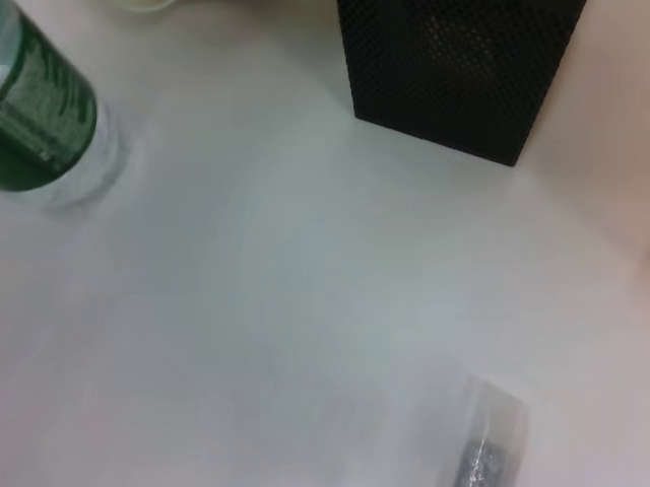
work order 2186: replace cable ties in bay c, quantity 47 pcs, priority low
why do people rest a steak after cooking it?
resting lets the juices settle back into the meat so fewer run out when you cut it.
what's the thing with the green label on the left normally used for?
holding a drink
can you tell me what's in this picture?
a white surface with a black mesh-like object at the top, part of a green-labelled container on the left and something in clear plastic near the bottom.
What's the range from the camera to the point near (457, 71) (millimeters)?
205
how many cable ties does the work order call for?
it calls for 47 pcs.
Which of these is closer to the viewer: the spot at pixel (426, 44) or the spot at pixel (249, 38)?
spot at pixel (426, 44)
